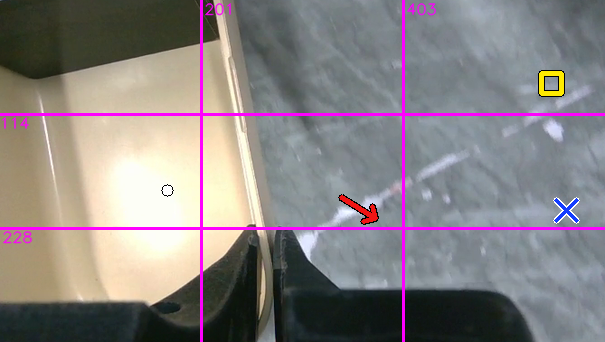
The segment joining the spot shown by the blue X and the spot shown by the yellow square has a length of 2.2 inches.
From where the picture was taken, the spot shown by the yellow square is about 6.8 inches away.
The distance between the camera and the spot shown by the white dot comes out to 6.7 inches.
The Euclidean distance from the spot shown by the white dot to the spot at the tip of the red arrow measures 3.7 inches.
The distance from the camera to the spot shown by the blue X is 6.9 inches.
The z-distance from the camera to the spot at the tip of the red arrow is 7.1 inches.
